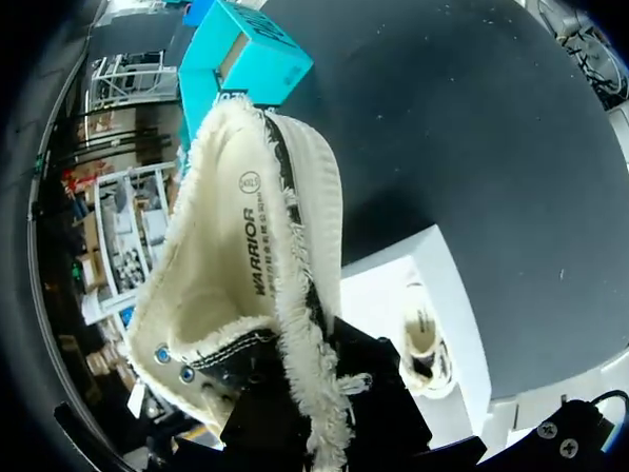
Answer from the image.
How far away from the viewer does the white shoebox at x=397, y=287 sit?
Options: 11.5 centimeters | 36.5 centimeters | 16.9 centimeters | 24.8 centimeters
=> 36.5 centimeters
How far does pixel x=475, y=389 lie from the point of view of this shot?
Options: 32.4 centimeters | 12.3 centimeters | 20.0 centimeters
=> 20.0 centimeters
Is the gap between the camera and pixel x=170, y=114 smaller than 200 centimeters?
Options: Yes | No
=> No
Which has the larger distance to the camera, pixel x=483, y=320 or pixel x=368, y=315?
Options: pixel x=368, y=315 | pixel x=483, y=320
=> pixel x=368, y=315
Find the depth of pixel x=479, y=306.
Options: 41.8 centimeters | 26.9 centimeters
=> 26.9 centimeters
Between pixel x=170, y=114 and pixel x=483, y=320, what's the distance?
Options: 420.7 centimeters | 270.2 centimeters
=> 420.7 centimeters
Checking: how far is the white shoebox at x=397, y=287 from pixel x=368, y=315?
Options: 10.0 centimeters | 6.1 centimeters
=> 10.0 centimeters
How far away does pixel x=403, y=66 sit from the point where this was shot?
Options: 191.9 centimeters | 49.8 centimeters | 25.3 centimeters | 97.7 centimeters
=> 25.3 centimeters
